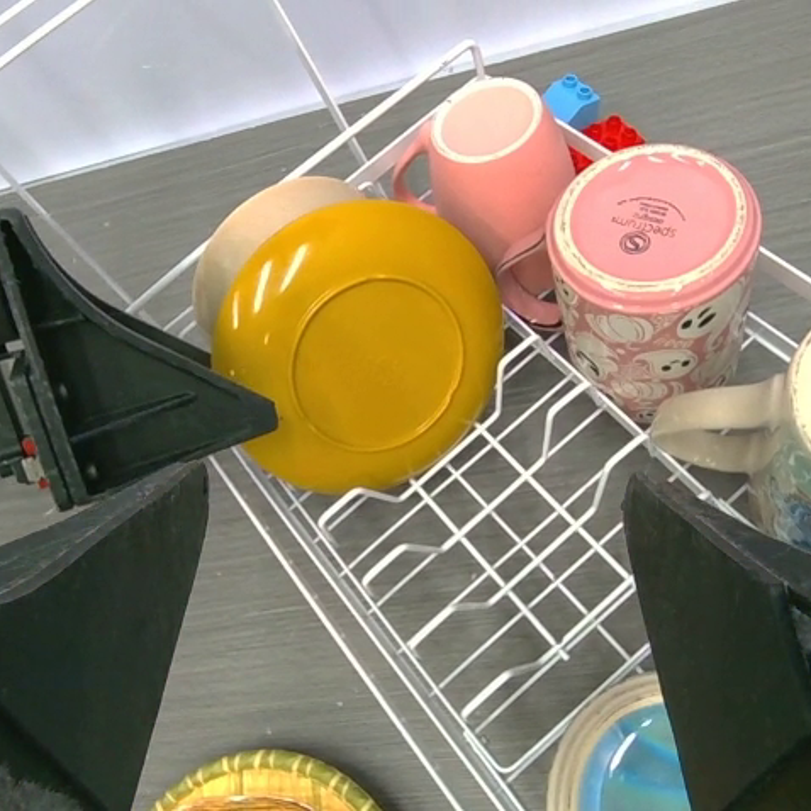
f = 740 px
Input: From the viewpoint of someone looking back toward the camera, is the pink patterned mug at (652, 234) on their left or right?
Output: left
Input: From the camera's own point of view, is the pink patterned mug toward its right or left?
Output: right
